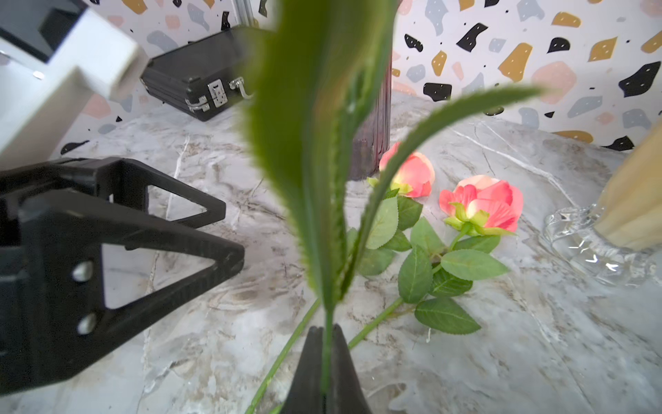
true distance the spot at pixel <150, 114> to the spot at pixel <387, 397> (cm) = 59.9
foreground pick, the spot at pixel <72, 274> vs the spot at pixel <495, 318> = spot at pixel <72, 274>
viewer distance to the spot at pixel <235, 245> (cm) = 12.6
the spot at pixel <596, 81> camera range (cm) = 35.5
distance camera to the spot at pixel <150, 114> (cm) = 48.0
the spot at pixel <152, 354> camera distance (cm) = 21.3
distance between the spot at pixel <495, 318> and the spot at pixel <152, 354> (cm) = 32.3
